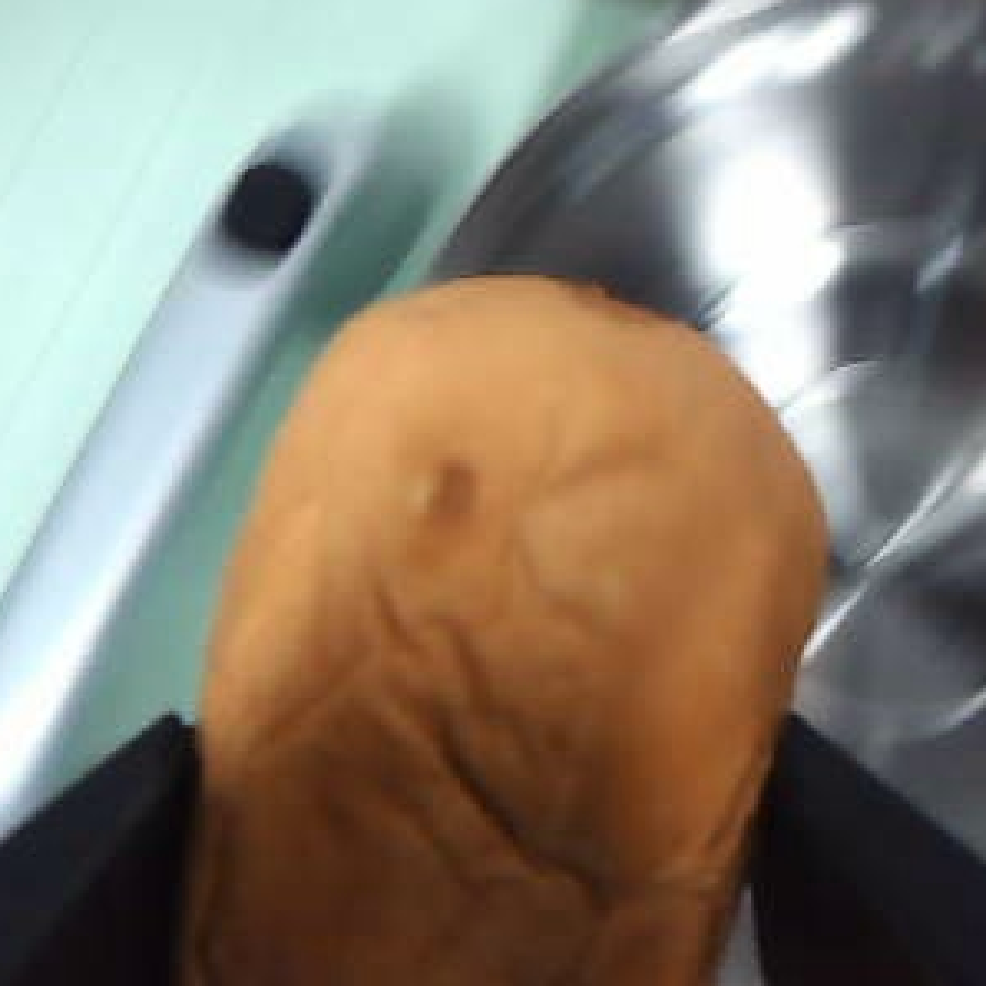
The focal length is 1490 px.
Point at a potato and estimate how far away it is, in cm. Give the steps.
Position in the image: (501, 709)
Edges: (200, 705), (746, 841)
Size in the image = √((746 - 200)² + (841 - 705)²) = 563 px
Physical size ≈ 4.0 cm
Depth = focal length × physical size / size in the image = 1490 × 4.0 / 563 = 10.6 cm
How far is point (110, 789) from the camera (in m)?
0.11
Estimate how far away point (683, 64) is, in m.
0.22
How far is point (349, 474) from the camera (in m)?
0.11
